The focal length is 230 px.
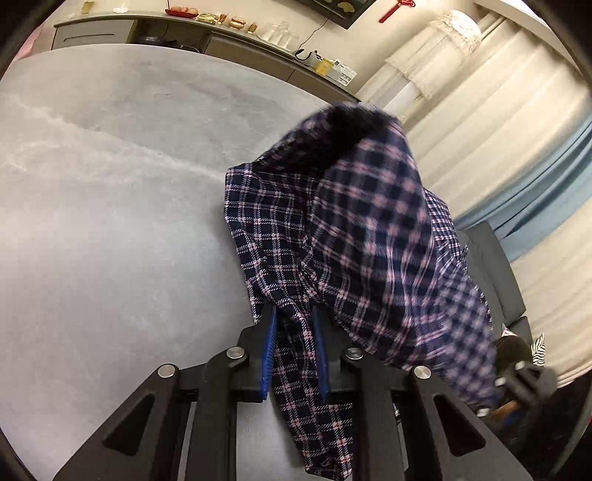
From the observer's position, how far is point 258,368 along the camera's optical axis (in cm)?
7.4

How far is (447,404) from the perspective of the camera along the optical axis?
0.159 ft

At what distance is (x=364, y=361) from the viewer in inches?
2.86

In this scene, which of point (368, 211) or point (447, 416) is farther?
point (368, 211)

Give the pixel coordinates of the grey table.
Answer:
[110, 184]

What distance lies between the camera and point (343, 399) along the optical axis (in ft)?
0.219

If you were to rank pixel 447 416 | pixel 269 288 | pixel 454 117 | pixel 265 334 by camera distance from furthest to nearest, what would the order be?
pixel 454 117 > pixel 269 288 > pixel 265 334 > pixel 447 416

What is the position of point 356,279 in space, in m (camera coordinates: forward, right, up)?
(0.110, 0.031, -0.014)

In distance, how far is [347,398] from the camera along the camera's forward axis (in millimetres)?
67

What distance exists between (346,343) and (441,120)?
6.586 ft

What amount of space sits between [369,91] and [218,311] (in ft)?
6.552

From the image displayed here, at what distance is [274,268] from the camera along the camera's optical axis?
0.140 metres

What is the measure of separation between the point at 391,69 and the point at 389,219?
196.8 cm

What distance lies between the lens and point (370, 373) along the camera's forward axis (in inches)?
2.62

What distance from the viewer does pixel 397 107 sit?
1447 millimetres

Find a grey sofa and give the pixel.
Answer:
[492, 266]

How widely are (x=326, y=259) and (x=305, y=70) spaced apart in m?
1.559

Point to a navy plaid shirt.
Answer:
[352,229]

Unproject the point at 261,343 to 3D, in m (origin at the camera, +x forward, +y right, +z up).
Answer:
(0.087, -0.013, -0.038)

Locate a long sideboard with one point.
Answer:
(207, 33)

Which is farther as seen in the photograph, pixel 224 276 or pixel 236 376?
pixel 224 276
